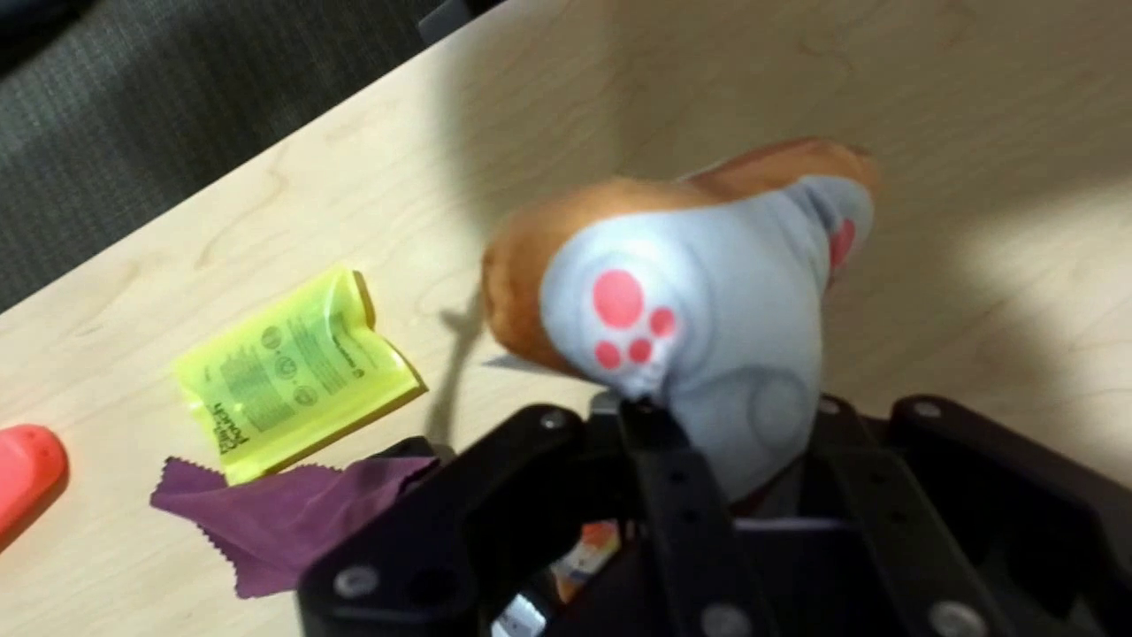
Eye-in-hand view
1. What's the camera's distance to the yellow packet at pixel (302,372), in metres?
Its depth is about 0.264 metres.
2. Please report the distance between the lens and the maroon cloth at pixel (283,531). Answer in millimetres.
Roughly 235 millimetres from the viewpoint.
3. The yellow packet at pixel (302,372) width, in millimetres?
Close to 63 millimetres.
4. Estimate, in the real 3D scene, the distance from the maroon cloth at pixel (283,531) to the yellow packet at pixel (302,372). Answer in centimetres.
My estimate is 6.2 centimetres.
